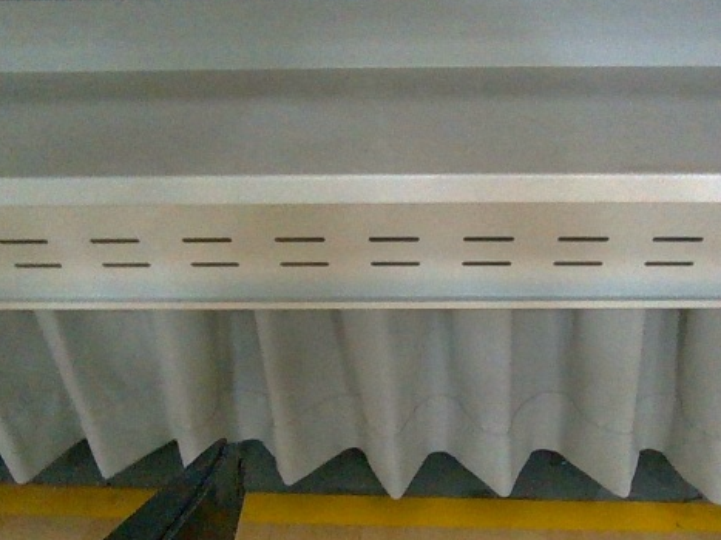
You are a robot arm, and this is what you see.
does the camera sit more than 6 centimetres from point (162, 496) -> Yep.
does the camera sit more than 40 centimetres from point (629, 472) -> Yep.
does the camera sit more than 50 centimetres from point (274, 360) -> Yep.
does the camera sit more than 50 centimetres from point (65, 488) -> Yep.
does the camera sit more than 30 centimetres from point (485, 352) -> Yep.
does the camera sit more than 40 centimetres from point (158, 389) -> Yep.
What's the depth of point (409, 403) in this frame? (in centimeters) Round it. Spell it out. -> Seventy-six centimetres.
